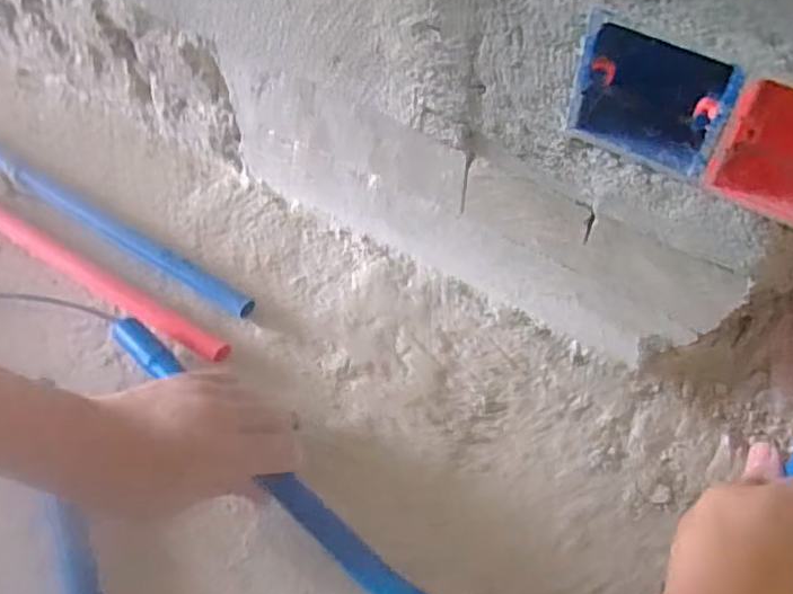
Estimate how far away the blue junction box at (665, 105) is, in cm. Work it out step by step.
Edge pixels: (576, 66), (724, 125)
Physical size ≈ 9.0 cm
Size in pixels = √((724 − 576)² + (125 − 66)²) = 159 px
Focal length ≈ 680 px
Distance = focal length × physical size ÷ size in pixels = 680 × 9.0 ÷ 159 = 38.5 cm
